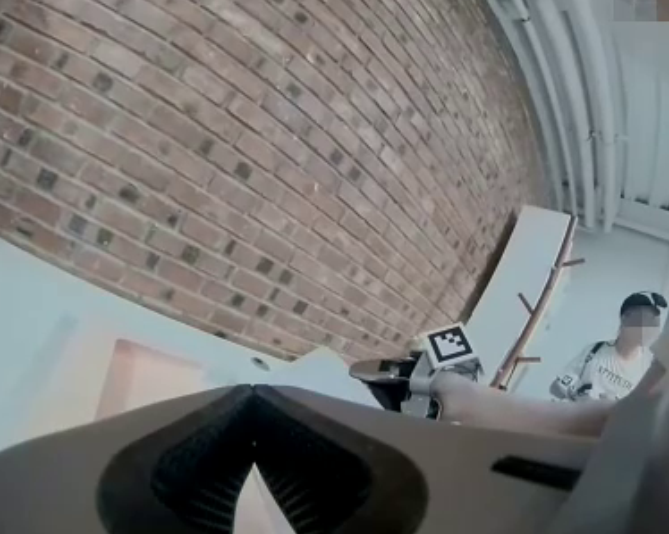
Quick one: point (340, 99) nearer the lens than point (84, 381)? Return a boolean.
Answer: false
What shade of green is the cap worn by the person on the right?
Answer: The cap is not green; it is black.
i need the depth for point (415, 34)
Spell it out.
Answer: seventy-six centimetres
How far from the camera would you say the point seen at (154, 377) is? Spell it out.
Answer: thirty-six centimetres
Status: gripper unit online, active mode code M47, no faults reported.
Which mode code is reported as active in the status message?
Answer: Mode code M47.
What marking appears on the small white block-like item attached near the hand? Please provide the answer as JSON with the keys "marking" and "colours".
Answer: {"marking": "square fiducial-style pattern", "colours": ["black", "white"]}
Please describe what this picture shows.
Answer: The picture shows a tilted wide-angle view from a gripper in a room with a brick wall and white ceiling pipes, with a hand near a device bearing a black-and-white marker and a person in a cap in the background.
